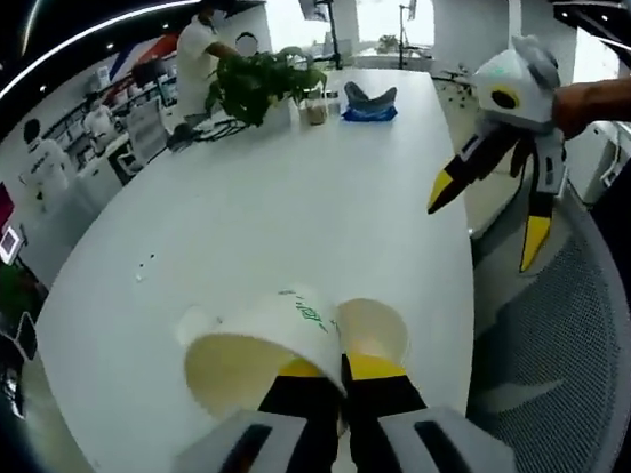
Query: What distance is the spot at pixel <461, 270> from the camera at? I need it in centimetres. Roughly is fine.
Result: It's about 30 centimetres away.
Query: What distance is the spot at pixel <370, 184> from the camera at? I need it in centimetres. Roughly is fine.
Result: It's about 47 centimetres away.
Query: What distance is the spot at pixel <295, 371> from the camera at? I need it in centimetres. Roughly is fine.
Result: It's about 9 centimetres away.
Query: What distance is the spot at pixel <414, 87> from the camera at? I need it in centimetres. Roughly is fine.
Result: It's about 99 centimetres away.
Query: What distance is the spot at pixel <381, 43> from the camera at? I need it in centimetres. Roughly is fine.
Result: It's about 294 centimetres away.
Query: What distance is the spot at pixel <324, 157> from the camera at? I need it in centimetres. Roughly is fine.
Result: It's about 57 centimetres away.
